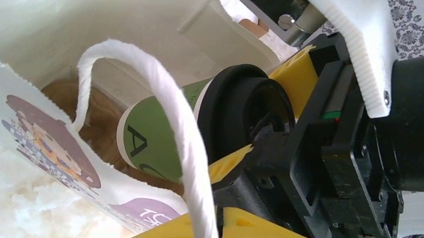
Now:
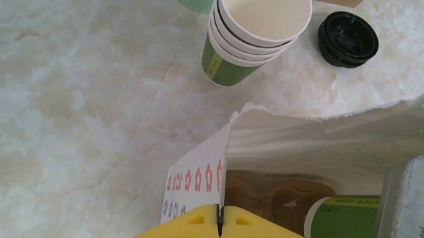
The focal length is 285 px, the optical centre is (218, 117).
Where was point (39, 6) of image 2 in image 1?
out of view
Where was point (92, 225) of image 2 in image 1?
out of view
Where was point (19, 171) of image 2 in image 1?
out of view
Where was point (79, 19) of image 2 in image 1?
out of view
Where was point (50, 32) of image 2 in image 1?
out of view
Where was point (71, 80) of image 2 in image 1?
out of view
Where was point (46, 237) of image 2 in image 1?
out of view
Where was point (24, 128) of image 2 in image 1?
out of view
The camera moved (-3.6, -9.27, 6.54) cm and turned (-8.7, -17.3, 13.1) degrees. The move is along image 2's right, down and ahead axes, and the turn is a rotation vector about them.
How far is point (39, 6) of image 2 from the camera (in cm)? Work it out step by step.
Same point in image 1: out of view, so can't triangulate
Depth by eye ≈ 36.0 cm
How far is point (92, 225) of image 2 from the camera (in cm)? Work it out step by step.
Same point in image 1: out of view, so can't triangulate
Depth by eye ≈ 31.5 cm
